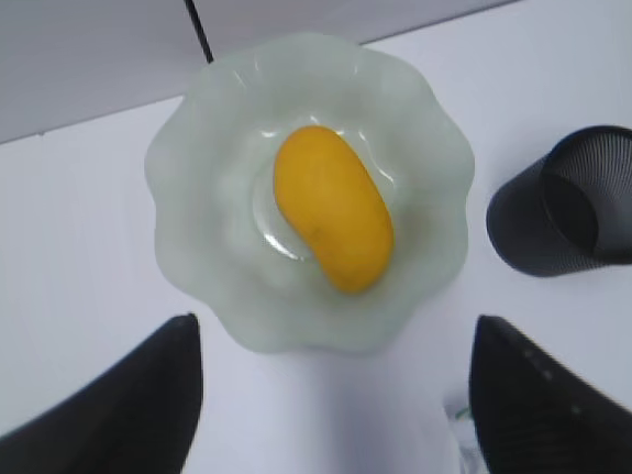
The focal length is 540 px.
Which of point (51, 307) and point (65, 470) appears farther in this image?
point (51, 307)

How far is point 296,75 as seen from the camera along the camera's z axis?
364 mm

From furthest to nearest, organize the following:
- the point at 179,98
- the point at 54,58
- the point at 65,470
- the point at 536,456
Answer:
the point at 179,98, the point at 54,58, the point at 536,456, the point at 65,470

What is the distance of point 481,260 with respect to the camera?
1.288ft

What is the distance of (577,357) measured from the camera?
38.4cm

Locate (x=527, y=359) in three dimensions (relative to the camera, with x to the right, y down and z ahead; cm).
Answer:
(3.7, 2.1, 9.6)

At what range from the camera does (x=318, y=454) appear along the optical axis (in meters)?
0.371

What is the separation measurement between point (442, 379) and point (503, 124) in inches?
7.67

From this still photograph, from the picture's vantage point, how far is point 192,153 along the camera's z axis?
35.5 cm

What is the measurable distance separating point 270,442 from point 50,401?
0.491 ft

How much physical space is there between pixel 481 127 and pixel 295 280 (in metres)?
0.184

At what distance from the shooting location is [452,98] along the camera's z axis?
41.1 centimetres

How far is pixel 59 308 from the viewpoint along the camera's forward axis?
0.381 meters

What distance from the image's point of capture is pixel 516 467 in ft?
0.319

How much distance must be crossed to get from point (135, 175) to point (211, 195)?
0.064 meters

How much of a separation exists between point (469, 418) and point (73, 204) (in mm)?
316

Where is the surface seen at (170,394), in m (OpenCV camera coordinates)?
(-0.027, 0.029, 0.102)

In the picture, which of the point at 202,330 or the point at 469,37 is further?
the point at 469,37

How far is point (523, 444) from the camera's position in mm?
93

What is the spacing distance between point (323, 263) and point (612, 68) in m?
0.278

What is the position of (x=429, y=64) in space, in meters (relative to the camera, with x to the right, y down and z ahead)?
(0.088, -0.135, 0.416)

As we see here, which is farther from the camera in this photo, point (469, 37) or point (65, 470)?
point (469, 37)

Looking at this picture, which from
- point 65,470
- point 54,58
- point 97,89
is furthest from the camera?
point 97,89
